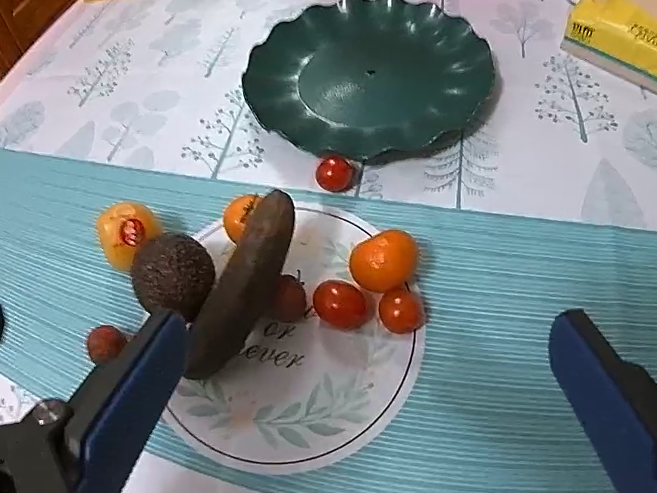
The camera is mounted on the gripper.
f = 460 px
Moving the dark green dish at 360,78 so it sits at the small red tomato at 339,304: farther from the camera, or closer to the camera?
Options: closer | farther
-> closer
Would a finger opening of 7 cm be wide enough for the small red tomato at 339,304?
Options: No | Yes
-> Yes
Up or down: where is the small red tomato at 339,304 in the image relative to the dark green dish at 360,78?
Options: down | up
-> down
